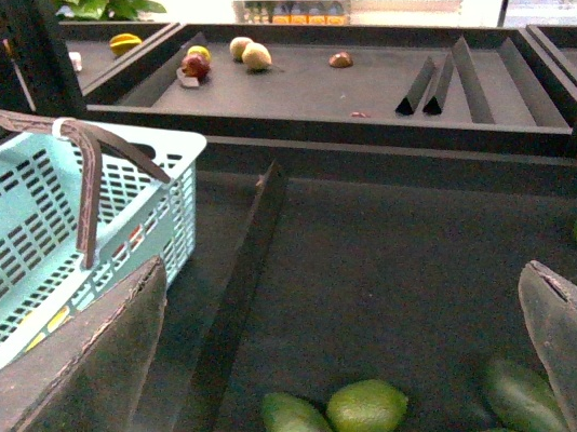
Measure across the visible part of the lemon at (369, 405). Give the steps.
Actual span ≈ 8.2 cm
Edge pixels: (327, 405), (406, 405)
Apparent span = 406 − 327 = 79 px
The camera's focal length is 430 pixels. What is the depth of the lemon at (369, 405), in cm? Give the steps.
Distance from the camera = focal length × actual span / apparent span = 430 × 8.2 / 79 = 44.6 cm
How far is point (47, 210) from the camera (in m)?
0.650
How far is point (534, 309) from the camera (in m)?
0.093
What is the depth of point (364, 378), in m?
0.510
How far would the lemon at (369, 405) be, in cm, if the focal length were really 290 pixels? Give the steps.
Distance from the camera = focal length × actual span / apparent span = 290 × 8.2 / 79 = 30.1 cm
